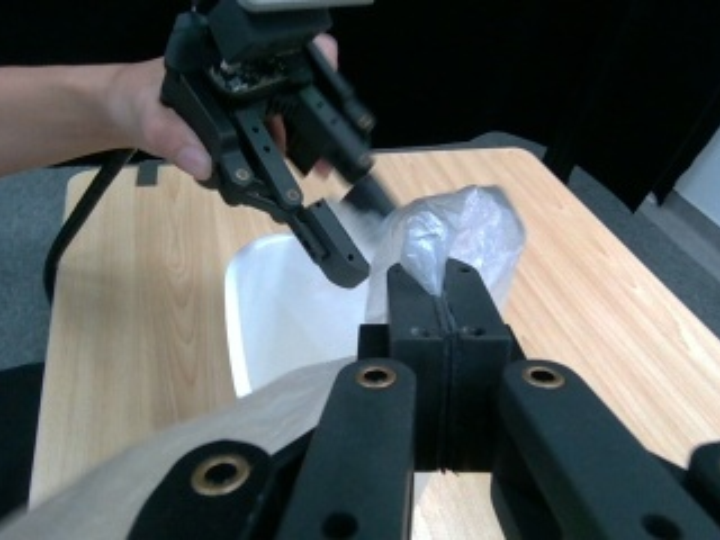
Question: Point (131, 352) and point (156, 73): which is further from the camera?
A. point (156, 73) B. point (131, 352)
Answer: B.

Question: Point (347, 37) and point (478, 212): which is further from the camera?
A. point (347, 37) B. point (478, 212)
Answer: A.

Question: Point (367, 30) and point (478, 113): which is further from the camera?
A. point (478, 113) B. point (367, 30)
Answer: A.

